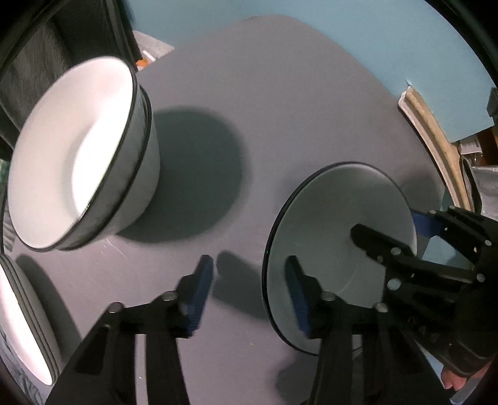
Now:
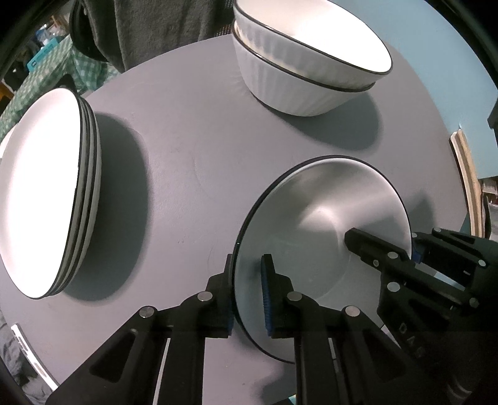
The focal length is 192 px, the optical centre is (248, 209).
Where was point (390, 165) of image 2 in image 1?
[239, 234]
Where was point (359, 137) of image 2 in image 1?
[173, 221]
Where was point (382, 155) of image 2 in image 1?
[220, 226]
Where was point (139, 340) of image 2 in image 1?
on the gripper
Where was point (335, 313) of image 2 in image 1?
on the gripper
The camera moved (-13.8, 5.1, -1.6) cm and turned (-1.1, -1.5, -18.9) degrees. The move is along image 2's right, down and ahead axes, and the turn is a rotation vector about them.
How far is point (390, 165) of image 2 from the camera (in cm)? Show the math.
In image 1: (239, 234)
Lens distortion: too large to triangulate
Depth by eye ≈ 13.6 cm
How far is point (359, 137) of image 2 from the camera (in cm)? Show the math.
In image 1: (173, 221)
Lens distortion: too large to triangulate
Depth by eye ≈ 13.3 cm
